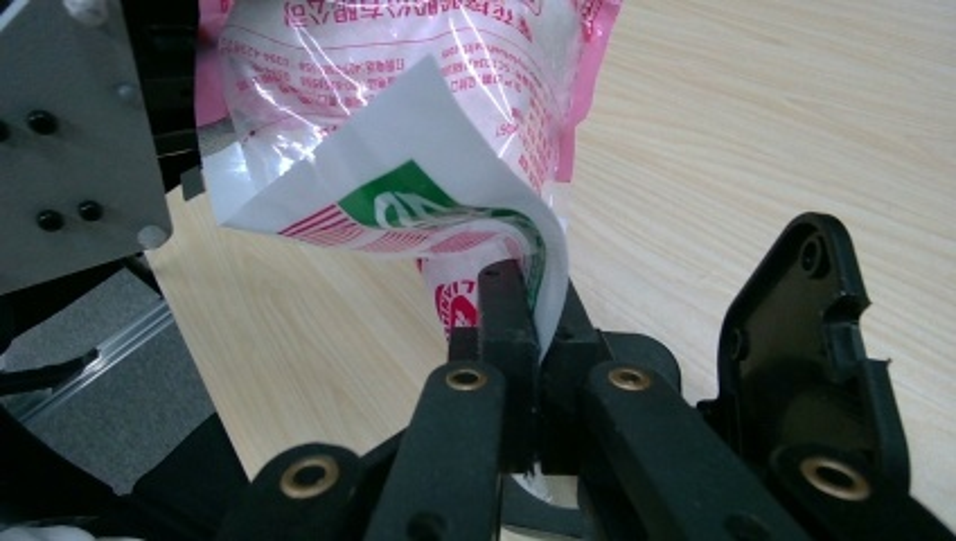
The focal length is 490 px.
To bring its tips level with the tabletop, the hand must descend 0.165 m.
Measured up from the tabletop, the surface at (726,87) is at 0.000 m.
